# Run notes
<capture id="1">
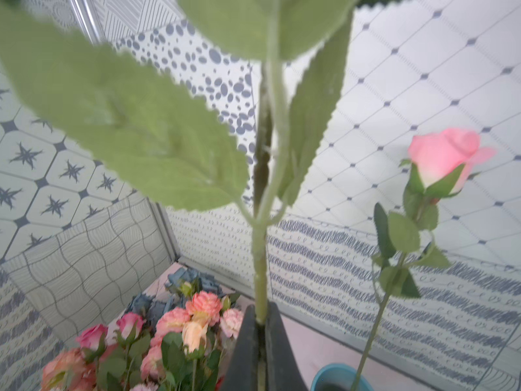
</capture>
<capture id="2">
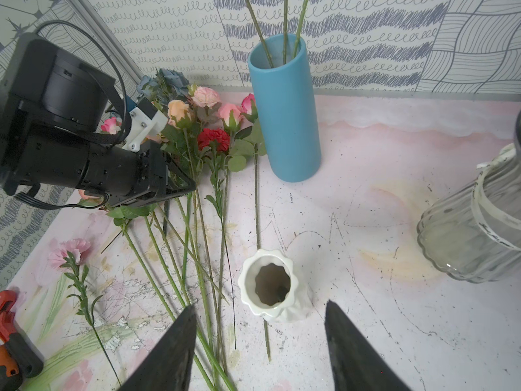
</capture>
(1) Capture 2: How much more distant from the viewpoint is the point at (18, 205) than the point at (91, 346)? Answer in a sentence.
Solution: The depth of the point at (18, 205) minus the depth of the point at (91, 346) comes out to 14.6 centimeters.
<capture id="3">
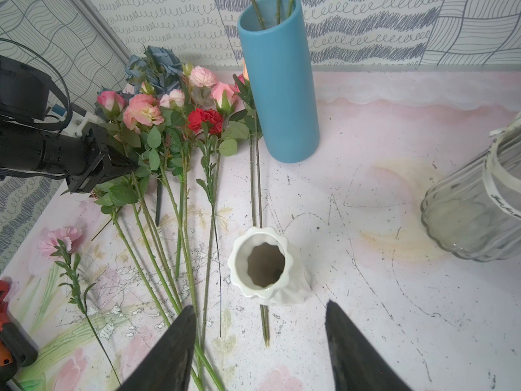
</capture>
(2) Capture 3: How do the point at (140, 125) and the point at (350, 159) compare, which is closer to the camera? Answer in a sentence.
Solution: For the point at (140, 125) versus the point at (350, 159), closer to the camera is the point at (350, 159).
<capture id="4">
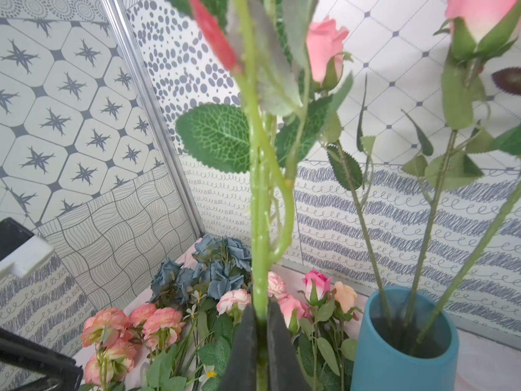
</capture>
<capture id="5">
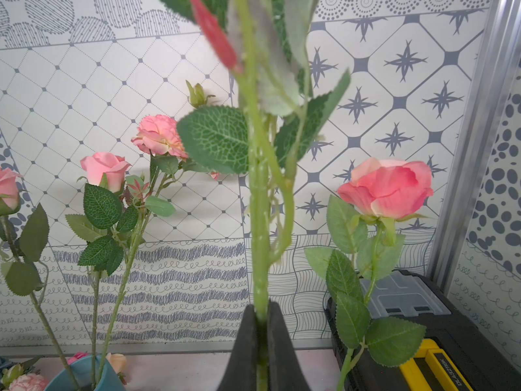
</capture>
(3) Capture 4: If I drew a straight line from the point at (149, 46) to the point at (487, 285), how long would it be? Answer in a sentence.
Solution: In the real scene, the point at (149, 46) and the point at (487, 285) are separated by 80.4 centimeters, point to point.
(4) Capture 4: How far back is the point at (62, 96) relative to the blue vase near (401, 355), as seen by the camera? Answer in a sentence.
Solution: From the camera, the point at (62, 96) is more distant than the blue vase near (401, 355) by 26.9 centimeters.
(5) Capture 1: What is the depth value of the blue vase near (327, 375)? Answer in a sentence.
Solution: The blue vase near (327, 375) sits 26.2 centimeters from the camera.
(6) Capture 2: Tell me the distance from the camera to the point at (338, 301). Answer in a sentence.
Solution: The point at (338, 301) has a depth from the camera of 32.1 centimeters.
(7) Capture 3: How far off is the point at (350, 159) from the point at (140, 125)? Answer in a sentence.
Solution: The distance of the point at (140, 125) from the point at (350, 159) is about 41.6 centimeters.
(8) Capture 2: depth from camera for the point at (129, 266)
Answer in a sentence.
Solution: The z-distance from the camera to the point at (129, 266) is 43.7 centimeters.
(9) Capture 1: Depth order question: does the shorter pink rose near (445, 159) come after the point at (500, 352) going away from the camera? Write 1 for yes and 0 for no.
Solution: 0
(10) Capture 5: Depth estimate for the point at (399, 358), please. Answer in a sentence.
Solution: The camera sees the point at (399, 358) at a depth of 17.6 centimeters.
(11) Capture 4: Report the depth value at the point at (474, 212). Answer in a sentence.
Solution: The picture puts the point at (474, 212) at a depth of 32.5 centimeters.
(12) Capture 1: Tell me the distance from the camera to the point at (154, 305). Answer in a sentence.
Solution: The depth of the point at (154, 305) is 53.8 centimeters.
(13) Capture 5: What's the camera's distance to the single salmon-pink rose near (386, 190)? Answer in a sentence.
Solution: Measured from the camera, the single salmon-pink rose near (386, 190) is 19.7 centimeters away.
